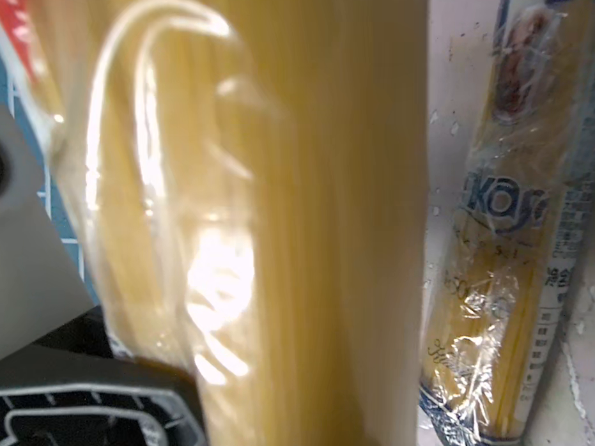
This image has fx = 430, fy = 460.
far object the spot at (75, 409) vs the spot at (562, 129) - The spot at (562, 129)
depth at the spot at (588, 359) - 7 inches
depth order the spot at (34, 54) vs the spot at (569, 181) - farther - The spot at (569, 181)
